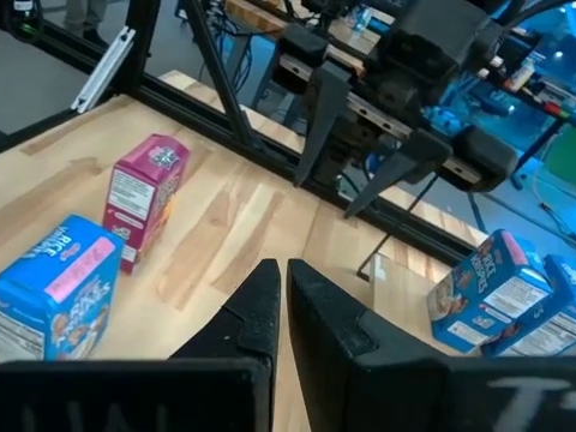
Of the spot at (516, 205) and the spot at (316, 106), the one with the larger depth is the spot at (516, 205).
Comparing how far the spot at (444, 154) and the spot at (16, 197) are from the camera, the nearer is the spot at (444, 154).
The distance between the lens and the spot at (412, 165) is 27.4 centimeters.
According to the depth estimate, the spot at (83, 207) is 42.1 centimeters from the camera.
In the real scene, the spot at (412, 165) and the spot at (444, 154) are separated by 2.1 centimeters, point to point.
